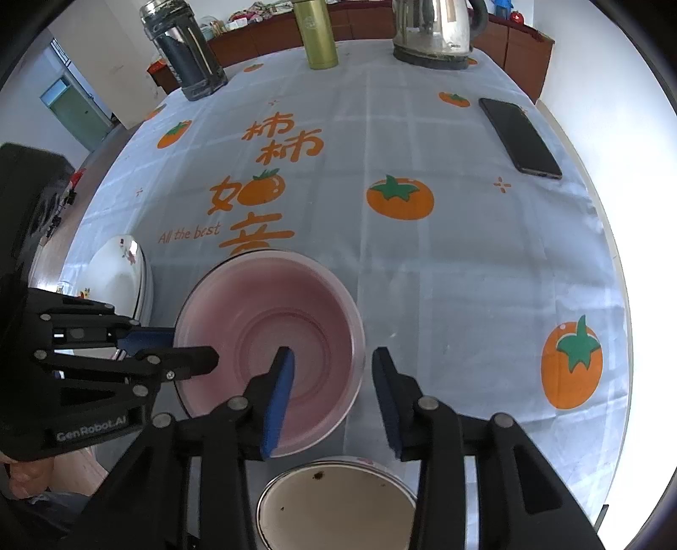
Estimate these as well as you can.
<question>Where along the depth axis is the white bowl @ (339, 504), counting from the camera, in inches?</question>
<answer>I'd estimate 5.9 inches.</answer>
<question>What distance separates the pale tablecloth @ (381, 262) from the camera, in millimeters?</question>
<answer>Approximately 209 millimeters.</answer>
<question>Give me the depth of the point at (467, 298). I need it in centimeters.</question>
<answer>18.6 centimeters.</answer>
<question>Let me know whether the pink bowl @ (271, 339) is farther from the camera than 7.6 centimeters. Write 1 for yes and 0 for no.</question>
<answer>1</answer>
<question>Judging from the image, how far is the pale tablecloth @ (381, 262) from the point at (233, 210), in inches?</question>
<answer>That's roughly 6.8 inches.</answer>
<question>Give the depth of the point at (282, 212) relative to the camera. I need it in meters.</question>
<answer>Around 0.247 meters.</answer>
